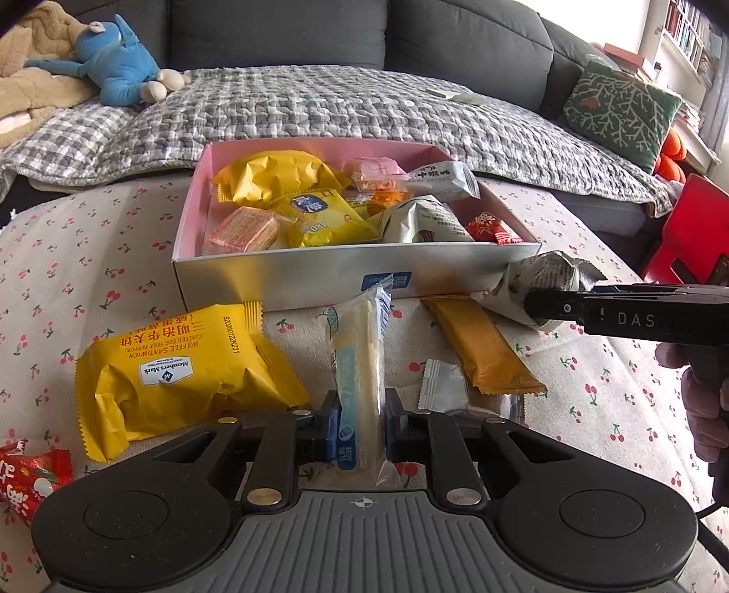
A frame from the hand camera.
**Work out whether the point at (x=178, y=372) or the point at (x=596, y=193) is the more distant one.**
point at (x=596, y=193)

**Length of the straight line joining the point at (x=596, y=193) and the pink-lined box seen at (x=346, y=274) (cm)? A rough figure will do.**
58

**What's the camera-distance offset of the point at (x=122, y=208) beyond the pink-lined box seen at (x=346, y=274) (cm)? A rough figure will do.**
7

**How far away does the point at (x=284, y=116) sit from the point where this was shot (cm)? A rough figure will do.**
35

